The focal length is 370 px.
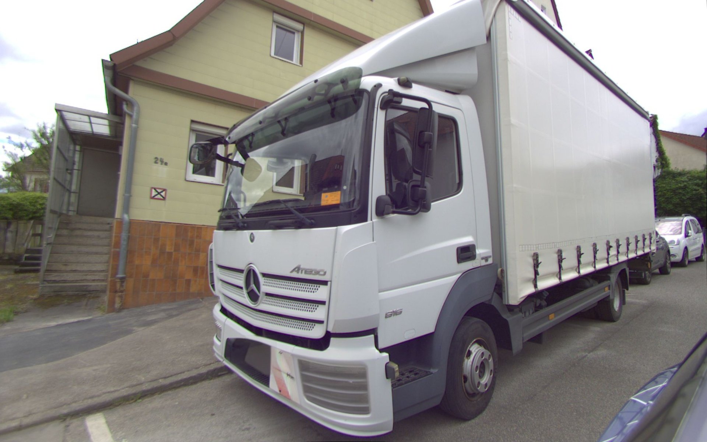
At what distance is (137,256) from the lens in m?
6.60

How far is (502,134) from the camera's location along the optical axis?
3.12 meters

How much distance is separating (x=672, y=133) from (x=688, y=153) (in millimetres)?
1959

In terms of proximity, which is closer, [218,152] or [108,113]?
[218,152]

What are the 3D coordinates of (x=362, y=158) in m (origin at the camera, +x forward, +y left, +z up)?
(2.24, -0.08, 0.34)

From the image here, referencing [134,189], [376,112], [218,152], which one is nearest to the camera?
[376,112]

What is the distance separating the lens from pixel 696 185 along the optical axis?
21938 millimetres

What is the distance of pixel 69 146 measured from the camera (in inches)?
401

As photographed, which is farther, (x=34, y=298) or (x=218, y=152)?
(x=34, y=298)

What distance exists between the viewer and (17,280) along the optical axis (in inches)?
380

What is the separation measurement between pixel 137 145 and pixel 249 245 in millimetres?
5114

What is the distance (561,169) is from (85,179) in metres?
13.1

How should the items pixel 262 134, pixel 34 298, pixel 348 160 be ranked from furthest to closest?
pixel 34 298
pixel 348 160
pixel 262 134

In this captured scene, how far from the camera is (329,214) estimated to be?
7.58 ft

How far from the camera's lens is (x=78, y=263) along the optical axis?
28.1ft

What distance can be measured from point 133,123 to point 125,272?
102 inches

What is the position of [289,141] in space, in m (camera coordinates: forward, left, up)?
(3.55, 0.58, 0.70)

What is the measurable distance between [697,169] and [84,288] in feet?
104

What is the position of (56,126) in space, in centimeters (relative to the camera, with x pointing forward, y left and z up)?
(801, 641, 190)

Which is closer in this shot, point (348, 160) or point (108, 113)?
point (348, 160)

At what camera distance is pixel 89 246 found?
30.1 ft

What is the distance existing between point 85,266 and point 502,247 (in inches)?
369

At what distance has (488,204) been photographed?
3.05 m
